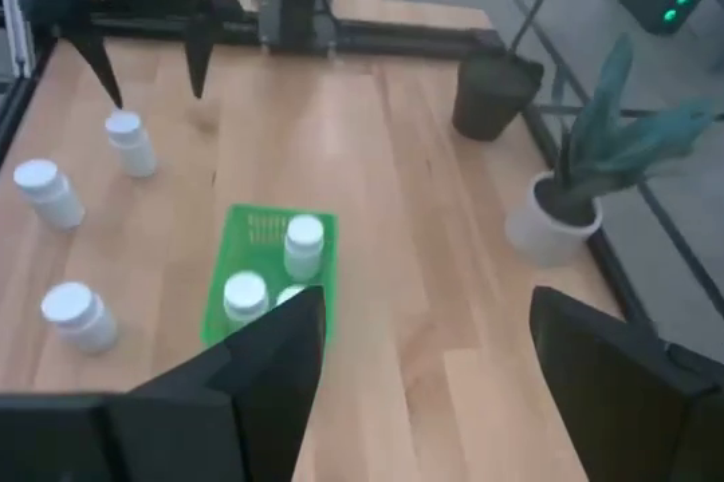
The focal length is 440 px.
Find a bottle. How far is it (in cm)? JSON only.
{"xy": [40, 181], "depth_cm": 41.3}
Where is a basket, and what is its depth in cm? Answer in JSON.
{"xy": [255, 225], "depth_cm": 47.5}
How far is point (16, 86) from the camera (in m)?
0.568
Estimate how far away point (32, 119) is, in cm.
54.5
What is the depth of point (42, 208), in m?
0.432
